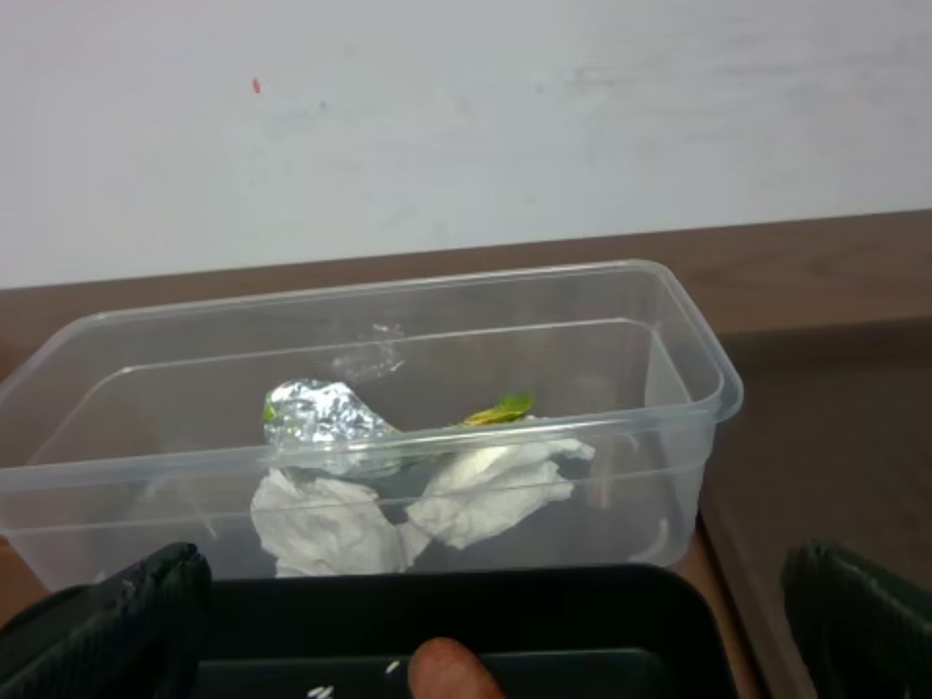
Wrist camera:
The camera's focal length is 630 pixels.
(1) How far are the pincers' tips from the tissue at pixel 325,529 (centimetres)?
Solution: 18.7 cm.
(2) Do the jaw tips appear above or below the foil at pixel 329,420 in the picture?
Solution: Below.
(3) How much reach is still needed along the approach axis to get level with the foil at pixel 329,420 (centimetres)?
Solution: 22.3 cm.
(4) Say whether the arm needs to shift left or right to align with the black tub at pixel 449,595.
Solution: Left.
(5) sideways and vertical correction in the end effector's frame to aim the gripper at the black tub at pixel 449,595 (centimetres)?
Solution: Left by 1.7 cm, down by 12.1 cm.
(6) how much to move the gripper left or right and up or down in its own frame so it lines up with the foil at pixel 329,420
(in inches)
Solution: Left by 3.6 in, down by 4.5 in.
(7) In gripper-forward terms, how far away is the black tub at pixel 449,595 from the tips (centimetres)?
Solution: 10.8 cm.
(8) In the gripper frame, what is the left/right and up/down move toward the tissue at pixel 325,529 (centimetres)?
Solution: Left by 7.0 cm, down by 11.1 cm.
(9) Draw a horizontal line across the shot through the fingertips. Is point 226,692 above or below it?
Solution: Below.
